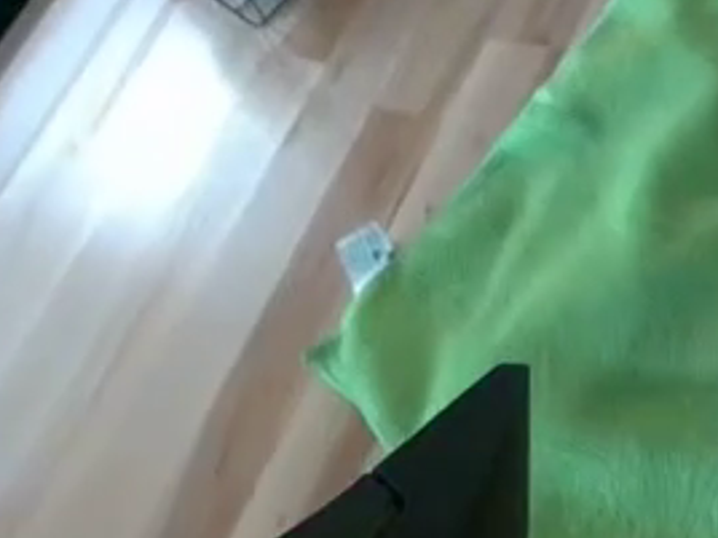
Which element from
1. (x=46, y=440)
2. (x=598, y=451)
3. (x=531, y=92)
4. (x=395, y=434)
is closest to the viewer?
(x=598, y=451)

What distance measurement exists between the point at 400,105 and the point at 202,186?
0.12m

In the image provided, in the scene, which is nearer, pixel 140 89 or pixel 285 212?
pixel 285 212

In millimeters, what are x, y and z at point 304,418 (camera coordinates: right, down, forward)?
(-21, 63, 380)

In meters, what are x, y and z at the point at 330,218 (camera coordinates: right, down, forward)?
(-0.011, -0.024, 0.422)

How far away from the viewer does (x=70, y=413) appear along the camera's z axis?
453 millimetres

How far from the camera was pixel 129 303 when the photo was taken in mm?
466

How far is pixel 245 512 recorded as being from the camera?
37.5 centimetres

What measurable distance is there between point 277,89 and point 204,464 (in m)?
0.20

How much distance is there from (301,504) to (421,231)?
12.5 cm

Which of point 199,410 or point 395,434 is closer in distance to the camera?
point 395,434

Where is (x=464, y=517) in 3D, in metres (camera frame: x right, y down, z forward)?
(0.008, 0.019, 0.066)

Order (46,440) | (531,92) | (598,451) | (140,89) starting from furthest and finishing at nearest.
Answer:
(140,89), (46,440), (531,92), (598,451)

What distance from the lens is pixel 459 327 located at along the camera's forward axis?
0.36 metres

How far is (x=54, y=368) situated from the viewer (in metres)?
0.47

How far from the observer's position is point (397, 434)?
34.5 cm

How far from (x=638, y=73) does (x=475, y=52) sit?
9.1 cm

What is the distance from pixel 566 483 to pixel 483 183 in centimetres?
14.2

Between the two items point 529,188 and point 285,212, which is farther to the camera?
point 285,212

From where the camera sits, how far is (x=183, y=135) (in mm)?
504

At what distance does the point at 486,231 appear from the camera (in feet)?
1.21

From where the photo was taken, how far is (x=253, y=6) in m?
0.52

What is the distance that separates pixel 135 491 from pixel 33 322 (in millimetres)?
130
